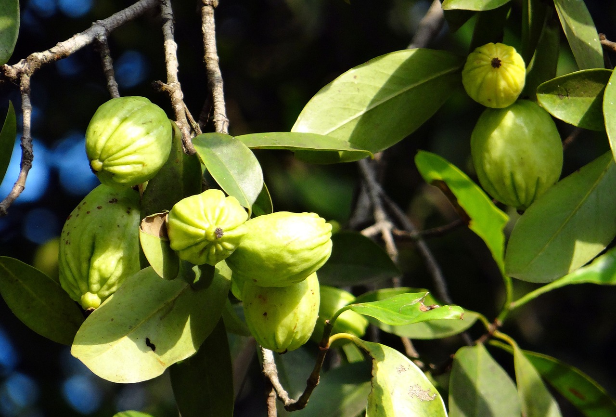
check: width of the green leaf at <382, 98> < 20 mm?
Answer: No.
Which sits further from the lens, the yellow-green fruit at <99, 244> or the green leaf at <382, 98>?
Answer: green leaf
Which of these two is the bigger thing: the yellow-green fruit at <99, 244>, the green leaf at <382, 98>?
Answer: green leaf
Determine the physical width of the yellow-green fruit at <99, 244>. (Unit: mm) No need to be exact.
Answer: 36
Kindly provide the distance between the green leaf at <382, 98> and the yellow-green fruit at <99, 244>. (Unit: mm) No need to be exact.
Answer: 175
